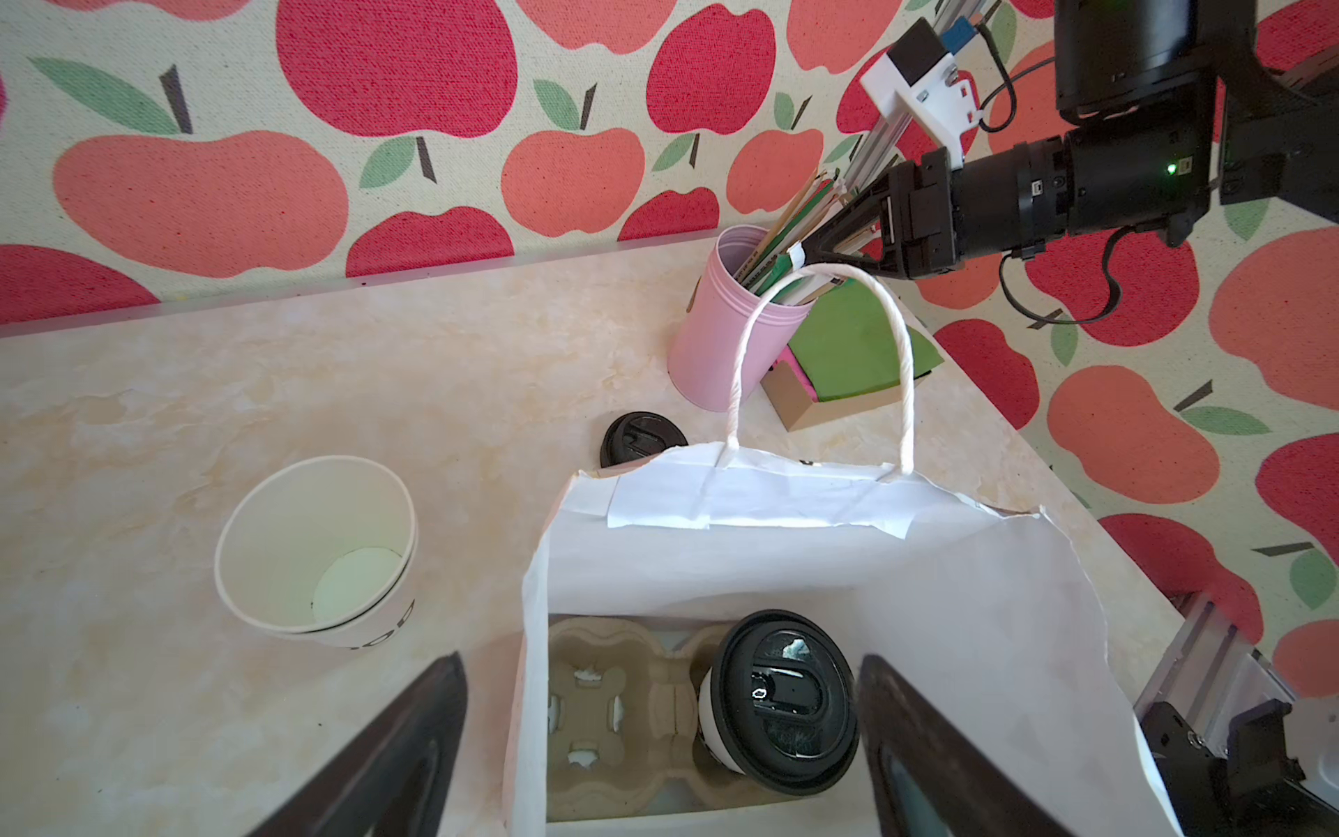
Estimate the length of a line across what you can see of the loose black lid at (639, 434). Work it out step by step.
Actual size ≈ 7.6 cm
Opposite edges: (601, 445), (675, 425)
Size in the image = √((675 − 601)² + (445 − 425)²) = 77 px
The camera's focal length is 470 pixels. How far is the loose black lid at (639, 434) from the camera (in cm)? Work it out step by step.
Depth = focal length × actual size / size in the image = 470 × 7.6 / 77 = 46.4 cm
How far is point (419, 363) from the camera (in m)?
0.458
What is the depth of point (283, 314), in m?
0.446
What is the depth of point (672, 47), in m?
0.481
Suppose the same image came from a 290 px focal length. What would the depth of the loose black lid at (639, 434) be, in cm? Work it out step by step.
Depth = focal length × actual size / size in the image = 290 × 7.6 / 77 = 28.6 cm
